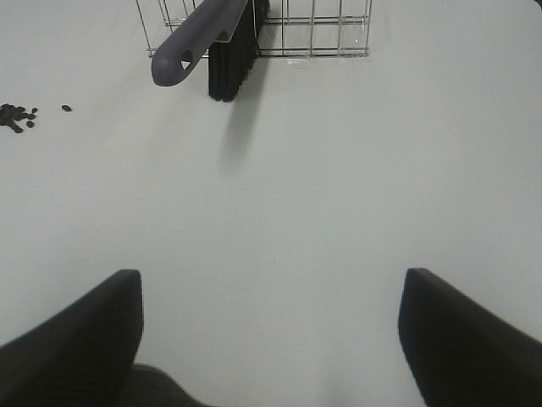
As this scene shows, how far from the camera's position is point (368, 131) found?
1.550ft

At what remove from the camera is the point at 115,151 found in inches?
18.73

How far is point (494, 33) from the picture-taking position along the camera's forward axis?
0.57m

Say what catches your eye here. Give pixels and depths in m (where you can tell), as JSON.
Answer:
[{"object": "brush", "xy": [204, 38], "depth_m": 0.391}, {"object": "wire rack", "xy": [340, 35]}]

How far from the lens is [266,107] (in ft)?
1.67

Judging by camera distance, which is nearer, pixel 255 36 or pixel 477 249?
pixel 477 249

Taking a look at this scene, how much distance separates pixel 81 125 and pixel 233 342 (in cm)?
32.5

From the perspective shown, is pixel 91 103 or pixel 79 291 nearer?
pixel 79 291

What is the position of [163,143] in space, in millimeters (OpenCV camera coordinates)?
(-121, -51, 479)

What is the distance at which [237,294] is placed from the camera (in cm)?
36.0

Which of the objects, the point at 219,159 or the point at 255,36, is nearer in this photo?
the point at 219,159

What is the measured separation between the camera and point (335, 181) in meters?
0.43

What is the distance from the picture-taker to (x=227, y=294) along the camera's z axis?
1.183 ft

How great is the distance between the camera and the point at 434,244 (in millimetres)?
379

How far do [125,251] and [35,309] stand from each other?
85 millimetres

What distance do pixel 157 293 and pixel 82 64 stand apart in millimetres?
375

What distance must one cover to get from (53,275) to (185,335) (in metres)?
0.14

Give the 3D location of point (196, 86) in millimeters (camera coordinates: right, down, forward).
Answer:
(-96, -130, 540)
